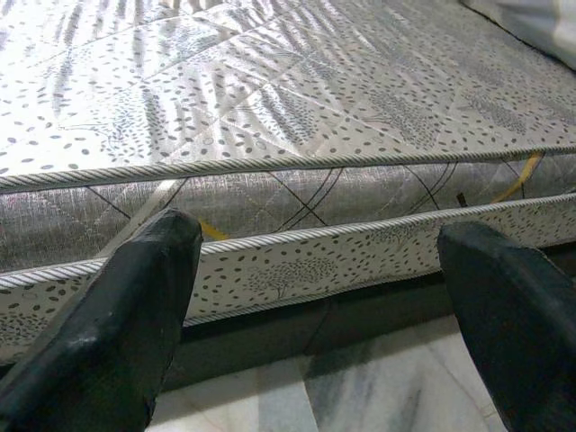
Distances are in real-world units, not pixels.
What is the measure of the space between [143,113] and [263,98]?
12.8cm

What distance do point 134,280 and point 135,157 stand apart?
268 mm

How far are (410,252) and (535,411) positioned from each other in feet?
1.354

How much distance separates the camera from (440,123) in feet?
1.467

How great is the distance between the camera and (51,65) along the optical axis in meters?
0.372

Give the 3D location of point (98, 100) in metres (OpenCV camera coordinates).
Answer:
(-0.183, -0.106, 0.348)

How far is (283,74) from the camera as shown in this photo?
451mm

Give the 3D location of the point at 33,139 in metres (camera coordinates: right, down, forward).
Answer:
(-0.208, -0.058, 0.296)

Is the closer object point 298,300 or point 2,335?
point 2,335

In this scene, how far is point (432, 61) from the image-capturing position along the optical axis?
584mm

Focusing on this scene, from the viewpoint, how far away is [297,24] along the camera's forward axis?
57.1cm

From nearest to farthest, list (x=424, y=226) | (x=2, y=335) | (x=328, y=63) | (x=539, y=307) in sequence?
(x=539, y=307), (x=2, y=335), (x=424, y=226), (x=328, y=63)

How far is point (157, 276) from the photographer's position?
0.068 metres

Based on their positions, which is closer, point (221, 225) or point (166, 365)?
point (166, 365)

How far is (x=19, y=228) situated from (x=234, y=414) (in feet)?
1.443

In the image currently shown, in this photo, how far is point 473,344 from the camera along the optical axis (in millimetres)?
83

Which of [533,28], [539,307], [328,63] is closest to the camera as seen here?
[539,307]

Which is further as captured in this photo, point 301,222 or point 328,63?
point 328,63

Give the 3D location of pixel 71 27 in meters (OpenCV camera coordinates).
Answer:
(-0.260, -0.219, 0.433)

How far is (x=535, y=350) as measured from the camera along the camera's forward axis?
6.3 centimetres

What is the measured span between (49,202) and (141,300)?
0.254 meters

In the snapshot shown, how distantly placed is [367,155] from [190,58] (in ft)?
0.795

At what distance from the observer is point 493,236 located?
0.083 metres
